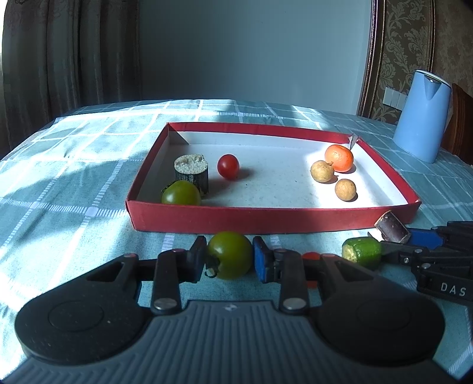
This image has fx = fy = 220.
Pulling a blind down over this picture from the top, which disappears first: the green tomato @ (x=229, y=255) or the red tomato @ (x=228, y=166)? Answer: The red tomato
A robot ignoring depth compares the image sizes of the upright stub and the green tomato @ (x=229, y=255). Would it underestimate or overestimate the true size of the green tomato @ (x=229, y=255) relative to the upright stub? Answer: Overestimate
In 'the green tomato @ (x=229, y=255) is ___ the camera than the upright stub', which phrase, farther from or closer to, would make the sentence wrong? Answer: Farther from
